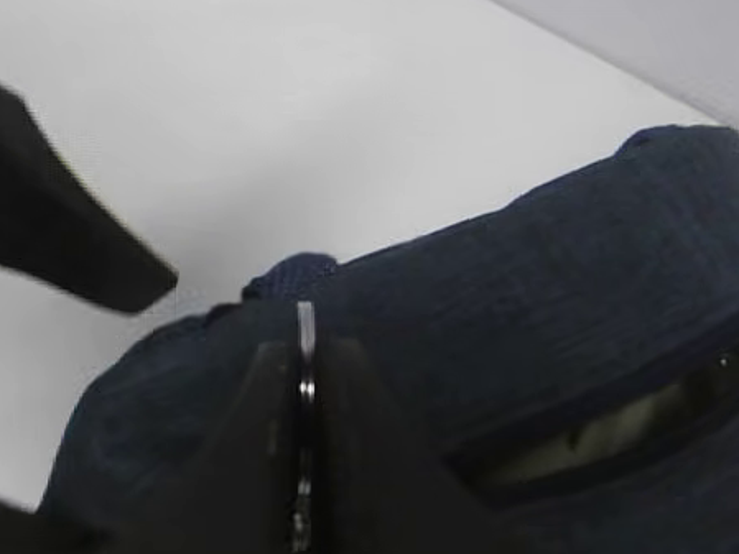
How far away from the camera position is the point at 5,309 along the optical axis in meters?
0.369

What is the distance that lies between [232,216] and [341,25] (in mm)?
172

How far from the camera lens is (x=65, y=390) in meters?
0.352

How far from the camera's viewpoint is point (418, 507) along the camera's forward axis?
0.078m

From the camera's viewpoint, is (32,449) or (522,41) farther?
(522,41)

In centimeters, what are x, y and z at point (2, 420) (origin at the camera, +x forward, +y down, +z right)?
(34.1, 6.1, -15.7)

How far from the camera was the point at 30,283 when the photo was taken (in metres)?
0.379

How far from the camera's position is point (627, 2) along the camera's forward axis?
1.707 ft

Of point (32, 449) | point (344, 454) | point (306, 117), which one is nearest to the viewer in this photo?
point (344, 454)

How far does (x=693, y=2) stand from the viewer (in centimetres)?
49.8

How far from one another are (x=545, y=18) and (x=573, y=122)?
109 millimetres

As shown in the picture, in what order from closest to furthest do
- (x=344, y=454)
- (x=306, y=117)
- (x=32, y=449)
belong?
(x=344, y=454) → (x=32, y=449) → (x=306, y=117)

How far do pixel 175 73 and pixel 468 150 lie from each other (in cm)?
18.1

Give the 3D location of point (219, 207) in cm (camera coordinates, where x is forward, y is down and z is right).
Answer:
(42.2, -3.7, -7.9)

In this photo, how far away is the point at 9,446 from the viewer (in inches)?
13.20

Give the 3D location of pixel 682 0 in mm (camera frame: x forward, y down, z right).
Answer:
(500, -169, 190)

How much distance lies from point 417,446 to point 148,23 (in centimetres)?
46.5

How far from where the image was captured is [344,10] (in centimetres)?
52.6

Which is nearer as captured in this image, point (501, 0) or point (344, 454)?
point (344, 454)

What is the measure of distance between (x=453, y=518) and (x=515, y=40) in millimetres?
494

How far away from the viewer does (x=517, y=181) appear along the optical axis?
18.06 inches

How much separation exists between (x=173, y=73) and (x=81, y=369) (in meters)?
0.201
